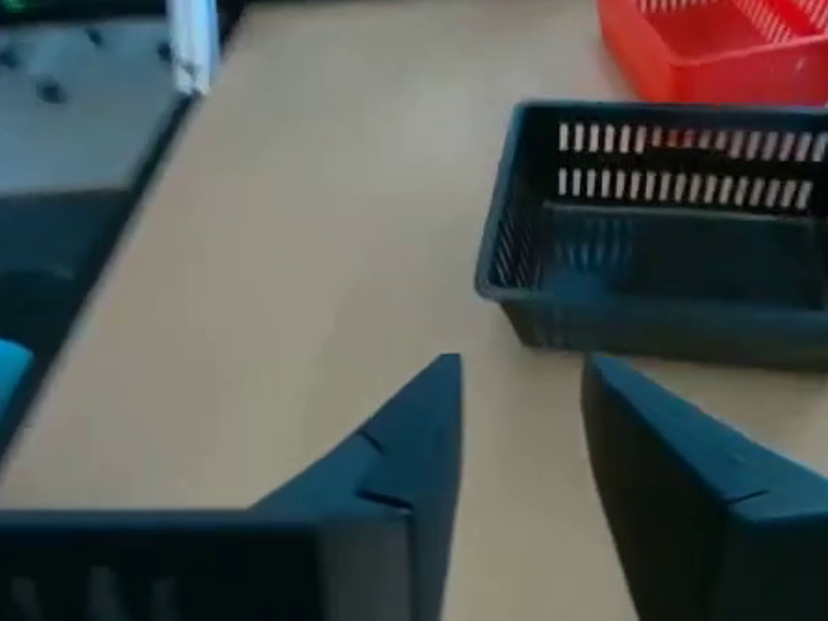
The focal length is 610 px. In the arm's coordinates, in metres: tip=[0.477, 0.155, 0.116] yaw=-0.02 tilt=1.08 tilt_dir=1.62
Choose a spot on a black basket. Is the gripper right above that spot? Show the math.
Black basket: pixel (708, 232)
Where the gripper would land: (555, 586)
Error right in the image ≈ 0.084 m
Error up in the image ≈ 0.154 m
Image right, in the arm's axes = (cos(yaw), sin(yaw)) = (cos(-0.02), sin(-0.02)) = (1.000, -0.020)
Image up, in the arm's axes = (-sin(yaw), cos(yaw)) = (0.020, 1.000)
Move = error right × image right + error up × image up = 0.084 × (1.000, -0.020) + 0.154 × (0.020, 1.000) = (0.087, 0.152) m
Goal = tip + move = (0.477, 0.155) + (0.087, 0.152) = (0.564, 0.307) m
Length of the move = √(0.087² + 0.152²) = 0.175 m
Lined up (within 0.02 m)? 0.175 ≥ 0.02, so no
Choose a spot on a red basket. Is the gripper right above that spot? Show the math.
Red basket: pixel (732, 26)
Where the gripper would land: (555, 586)
Error right in the image ≈ 0.145 m
Error up in the image ≈ 0.345 m
Image right, in the arm's axes = (cos(yaw), sin(yaw)) = (cos(-0.02), sin(-0.02)) = (1.000, -0.020)
Image up, in the arm's axes = (-sin(yaw), cos(yaw)) = (0.020, 1.000)
Move = error right × image right + error up × image up = 0.145 × (1.000, -0.020) + 0.345 × (0.020, 1.000) = (0.152, 0.342) m
Goal = tip + move = (0.477, 0.155) + (0.152, 0.342) = (0.629, 0.497) m
Length of the move = √(0.152² + 0.342²) = 0.374 m
Lined up (within 0.02 m)? 0.374 ≥ 0.02, so no
